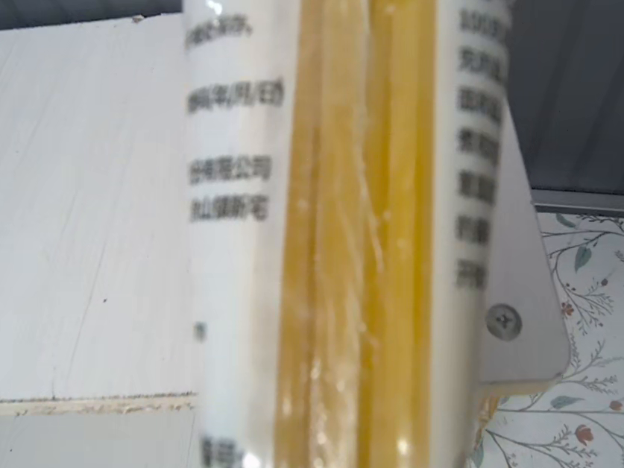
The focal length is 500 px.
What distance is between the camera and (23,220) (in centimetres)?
22.8

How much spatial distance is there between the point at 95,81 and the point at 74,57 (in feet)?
0.09

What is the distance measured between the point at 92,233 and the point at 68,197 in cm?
2.5

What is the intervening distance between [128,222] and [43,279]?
0.123 feet

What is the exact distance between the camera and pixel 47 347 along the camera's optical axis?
19.7 centimetres

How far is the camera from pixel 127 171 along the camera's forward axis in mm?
232

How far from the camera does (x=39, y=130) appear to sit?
253mm

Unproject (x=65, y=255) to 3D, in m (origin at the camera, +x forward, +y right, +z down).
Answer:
(0.215, -0.100, 0.007)

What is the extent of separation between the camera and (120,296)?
0.20 m

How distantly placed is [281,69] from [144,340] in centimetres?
15.5

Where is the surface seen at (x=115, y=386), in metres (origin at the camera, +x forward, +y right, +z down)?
(0.186, -0.068, 0.049)

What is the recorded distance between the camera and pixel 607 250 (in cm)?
53.8

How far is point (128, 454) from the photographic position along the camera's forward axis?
0.46m

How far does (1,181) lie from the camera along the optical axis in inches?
9.47

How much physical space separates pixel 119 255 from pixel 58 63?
131 millimetres

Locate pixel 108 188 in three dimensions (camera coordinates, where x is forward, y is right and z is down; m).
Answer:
(0.229, -0.090, -0.020)

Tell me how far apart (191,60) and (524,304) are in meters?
0.15

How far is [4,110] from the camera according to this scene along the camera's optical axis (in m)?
0.27
